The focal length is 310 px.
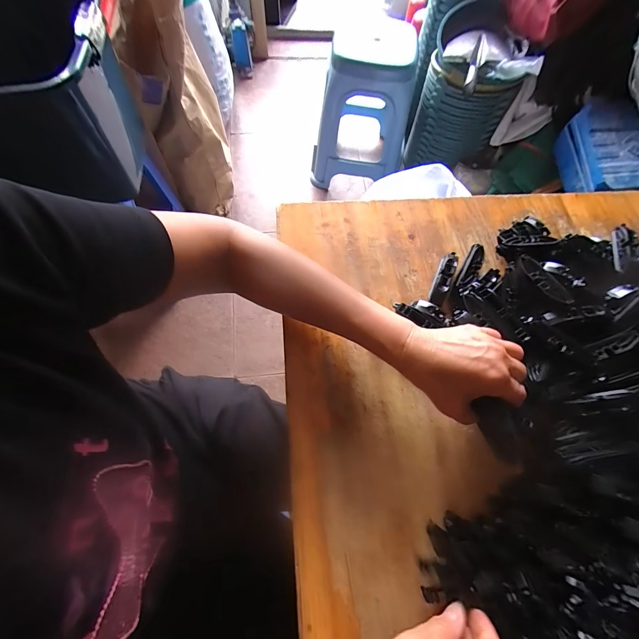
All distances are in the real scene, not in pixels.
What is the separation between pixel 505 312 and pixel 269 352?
906 mm

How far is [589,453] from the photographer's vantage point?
0.929ft

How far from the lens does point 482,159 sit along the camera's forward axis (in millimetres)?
1180

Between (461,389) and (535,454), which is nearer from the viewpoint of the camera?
(461,389)

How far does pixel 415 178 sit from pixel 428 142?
1.680ft

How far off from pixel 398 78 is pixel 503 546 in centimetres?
140.4

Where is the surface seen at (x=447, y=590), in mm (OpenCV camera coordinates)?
(106, 224, 254)

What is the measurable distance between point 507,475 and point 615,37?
4.663ft

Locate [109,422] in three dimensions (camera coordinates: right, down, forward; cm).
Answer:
(-15.2, 7.5, 22.8)

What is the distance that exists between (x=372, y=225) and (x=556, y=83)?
3.753 ft

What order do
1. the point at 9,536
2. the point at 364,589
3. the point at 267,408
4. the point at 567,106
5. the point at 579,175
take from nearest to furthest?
the point at 9,536
the point at 364,589
the point at 267,408
the point at 579,175
the point at 567,106

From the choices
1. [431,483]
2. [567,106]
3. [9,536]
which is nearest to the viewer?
[9,536]

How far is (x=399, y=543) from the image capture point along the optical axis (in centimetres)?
27.3

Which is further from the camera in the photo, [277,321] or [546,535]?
[277,321]

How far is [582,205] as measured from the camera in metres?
0.46

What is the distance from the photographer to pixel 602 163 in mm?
938

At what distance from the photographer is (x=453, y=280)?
378 mm

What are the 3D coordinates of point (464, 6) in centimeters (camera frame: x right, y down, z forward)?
(45.0, -96.4, 99.6)

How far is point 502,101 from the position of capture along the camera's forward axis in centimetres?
104.4

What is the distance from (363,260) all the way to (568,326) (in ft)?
0.79

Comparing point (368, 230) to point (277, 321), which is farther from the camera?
point (277, 321)

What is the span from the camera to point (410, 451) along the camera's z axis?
30.6cm

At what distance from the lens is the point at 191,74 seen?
1.21m
